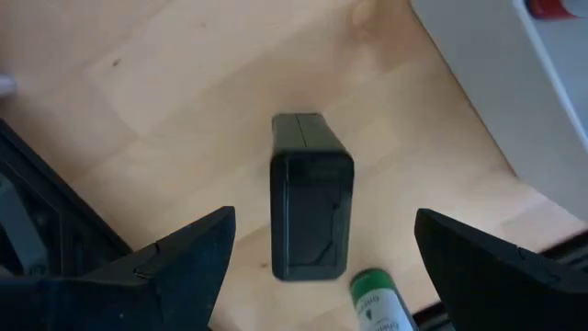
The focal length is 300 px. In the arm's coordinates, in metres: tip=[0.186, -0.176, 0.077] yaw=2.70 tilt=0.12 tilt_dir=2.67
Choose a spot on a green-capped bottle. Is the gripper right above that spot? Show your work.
Green-capped bottle: at (377, 302)
Where the gripper would land: (323, 217)
Offset right in the picture ≈ 0.052 m
Offset up in the picture ≈ -0.103 m
Picture right, in the arm's axes = (cos(yaw), sin(yaw)) = (cos(2.70), sin(2.70)) = (-0.904, 0.427)
Picture up, in the arm's axes = (-sin(yaw), cos(yaw)) = (-0.427, -0.904)
Move = offset right * picture right + offset up * picture up = 0.052 * (-0.904, 0.427) + (-0.103) * (-0.427, -0.904) = (-0.003, 0.115) m
New position = tip + move = (0.186, -0.176) + (-0.003, 0.115) = (0.183, -0.061) m
Distance to move = sqrt((-0.003)^2 + 0.115^2) = 0.115 m
Lined up (within 0.02 m)? 0.115 >= 0.02, so no
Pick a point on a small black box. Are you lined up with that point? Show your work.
Small black box: at (311, 193)
Where the gripper would land: (323, 217)
Offset right in the picture ≈ -0.005 m
Offset up in the picture ≈ 0.010 m
Picture right, in the arm's axes = (cos(yaw), sin(yaw)) = (cos(2.70), sin(2.70)) = (-0.904, 0.427)
Picture up, in the arm's axes = (-sin(yaw), cos(yaw)) = (-0.427, -0.904)
Move = offset right * picture right + offset up * picture up = -0.005 * (-0.904, 0.427) + 0.010 * (-0.427, -0.904) = (0.000, -0.011) m
New position = tip + move = (0.186, -0.176) + (0.000, -0.011) = (0.186, -0.187) m
Distance to move = sqrt(0.000^2 + (-0.011)^2) = 0.011 m
Lined up (within 0.02 m)? 0.011 < 0.02, so yes
